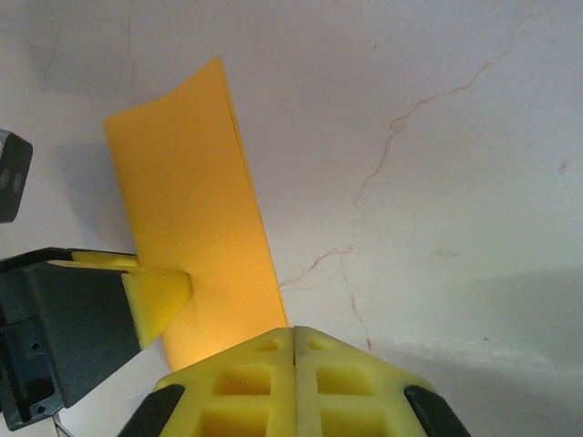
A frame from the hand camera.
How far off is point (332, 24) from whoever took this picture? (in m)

0.111 m.

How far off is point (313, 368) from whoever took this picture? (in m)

0.070 m.

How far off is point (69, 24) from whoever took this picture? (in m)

0.244 m.

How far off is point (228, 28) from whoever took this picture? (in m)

0.142 m.

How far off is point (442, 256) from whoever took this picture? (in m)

0.103 m.

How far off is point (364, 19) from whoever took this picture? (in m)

0.104 m.

